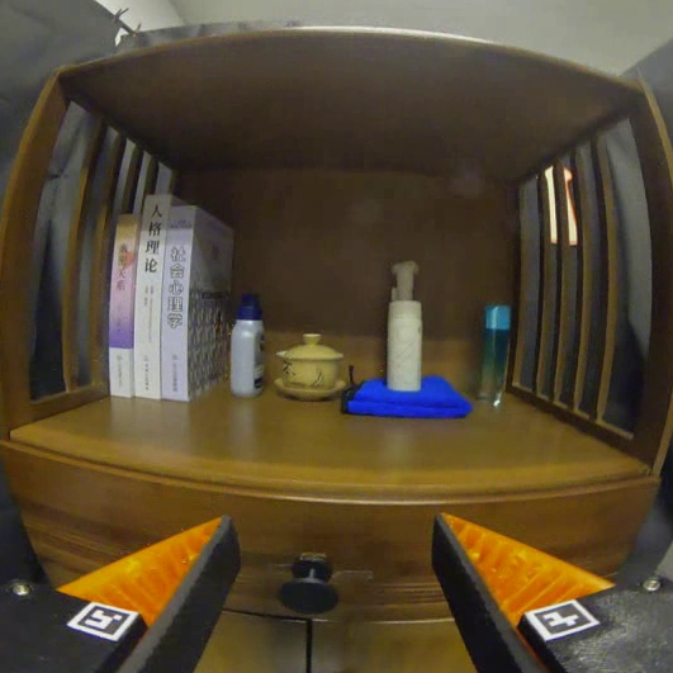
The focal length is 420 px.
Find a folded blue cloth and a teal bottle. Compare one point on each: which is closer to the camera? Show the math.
Folded blue cloth: pixel (408, 398), depth: about 44.7 cm
Teal bottle: pixel (496, 351), depth: about 50.5 cm
Compare the depths: 44.7 < 50.5
Closer to the camera: folded blue cloth
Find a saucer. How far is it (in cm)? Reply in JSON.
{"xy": [311, 393], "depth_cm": 48.6}
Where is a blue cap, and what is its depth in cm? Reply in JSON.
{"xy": [250, 309], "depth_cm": 48.4}
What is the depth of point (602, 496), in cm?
24.4
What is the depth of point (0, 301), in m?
0.25
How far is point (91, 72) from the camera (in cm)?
24.7
